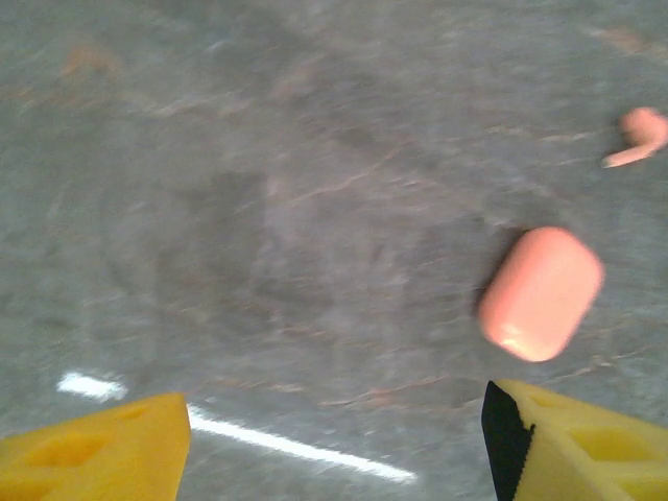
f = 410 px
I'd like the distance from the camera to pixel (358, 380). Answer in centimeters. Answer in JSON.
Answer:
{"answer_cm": 19}
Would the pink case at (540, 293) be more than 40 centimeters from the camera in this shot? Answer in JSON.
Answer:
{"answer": false}
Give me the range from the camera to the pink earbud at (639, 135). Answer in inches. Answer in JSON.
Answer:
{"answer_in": 8}
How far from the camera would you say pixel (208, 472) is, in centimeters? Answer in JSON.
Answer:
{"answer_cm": 18}
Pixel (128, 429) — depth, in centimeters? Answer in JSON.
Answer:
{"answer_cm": 7}
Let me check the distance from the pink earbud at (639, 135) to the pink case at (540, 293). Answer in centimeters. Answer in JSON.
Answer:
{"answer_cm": 10}
